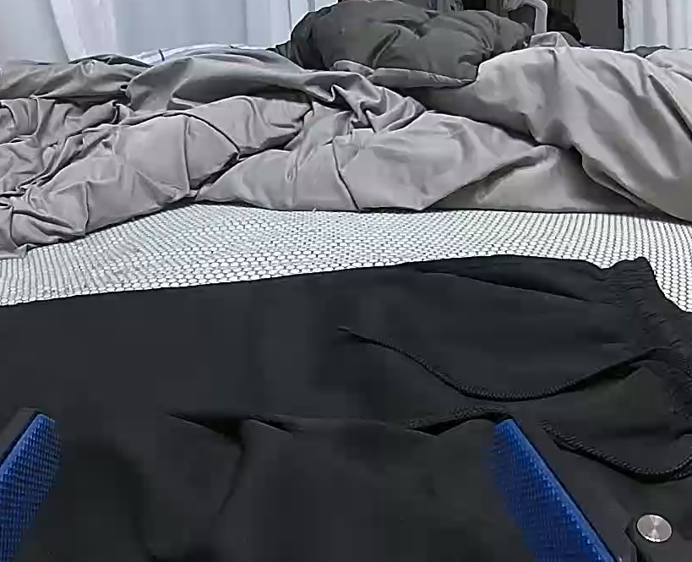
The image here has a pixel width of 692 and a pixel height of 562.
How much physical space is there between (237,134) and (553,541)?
0.810 m

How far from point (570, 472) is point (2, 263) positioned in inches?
30.40

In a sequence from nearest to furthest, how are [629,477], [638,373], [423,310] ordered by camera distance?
1. [629,477]
2. [638,373]
3. [423,310]

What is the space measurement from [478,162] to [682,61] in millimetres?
378

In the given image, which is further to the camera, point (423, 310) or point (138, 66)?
point (138, 66)

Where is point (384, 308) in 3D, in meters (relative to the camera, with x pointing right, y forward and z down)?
(0.031, 0.409, 0.022)

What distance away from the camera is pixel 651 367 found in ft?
0.962

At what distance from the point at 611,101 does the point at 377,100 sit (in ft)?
1.200

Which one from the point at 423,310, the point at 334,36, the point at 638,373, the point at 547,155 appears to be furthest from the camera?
the point at 334,36

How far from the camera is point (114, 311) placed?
1.473 feet

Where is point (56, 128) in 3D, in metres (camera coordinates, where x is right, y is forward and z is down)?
(-0.559, 0.877, -0.301)

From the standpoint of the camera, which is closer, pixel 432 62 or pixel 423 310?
pixel 423 310

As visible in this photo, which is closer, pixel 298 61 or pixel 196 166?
pixel 196 166

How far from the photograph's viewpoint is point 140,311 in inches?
17.58

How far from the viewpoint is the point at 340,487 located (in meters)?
0.195

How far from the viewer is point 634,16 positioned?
65.38 inches

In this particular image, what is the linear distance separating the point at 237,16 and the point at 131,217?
147.1 centimetres

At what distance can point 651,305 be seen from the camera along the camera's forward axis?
35.0 cm

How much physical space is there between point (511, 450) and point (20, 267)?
27.45 inches

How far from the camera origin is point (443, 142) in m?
0.719

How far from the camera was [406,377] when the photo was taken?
0.320 metres

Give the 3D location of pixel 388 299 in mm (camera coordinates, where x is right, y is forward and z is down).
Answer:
(35, 425, 15)

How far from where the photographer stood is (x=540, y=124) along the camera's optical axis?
67.9cm
